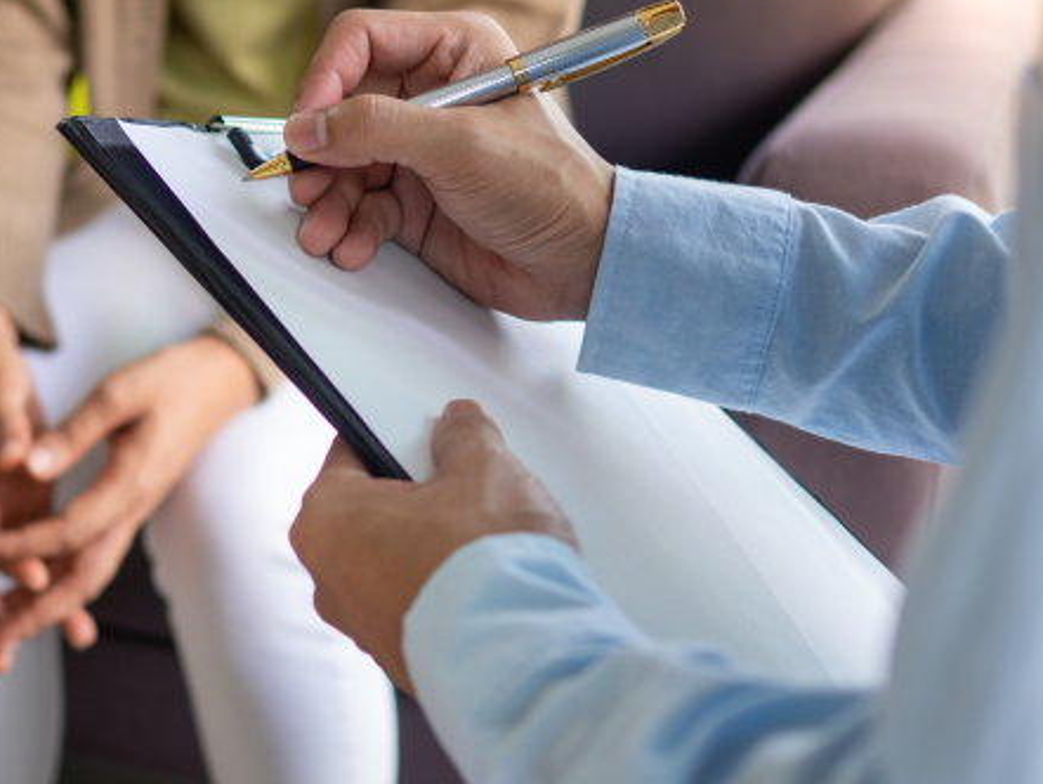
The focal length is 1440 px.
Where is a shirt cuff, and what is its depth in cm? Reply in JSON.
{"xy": [687, 286], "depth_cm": 45.0}
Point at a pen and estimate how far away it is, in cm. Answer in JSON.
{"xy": [536, 67], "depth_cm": 43.8}
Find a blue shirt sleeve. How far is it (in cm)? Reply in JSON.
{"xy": [801, 310], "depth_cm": 45.0}
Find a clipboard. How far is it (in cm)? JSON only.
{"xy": [555, 416], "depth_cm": 41.3}
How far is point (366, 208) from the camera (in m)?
0.455
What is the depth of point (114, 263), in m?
0.661
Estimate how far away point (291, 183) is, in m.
0.443
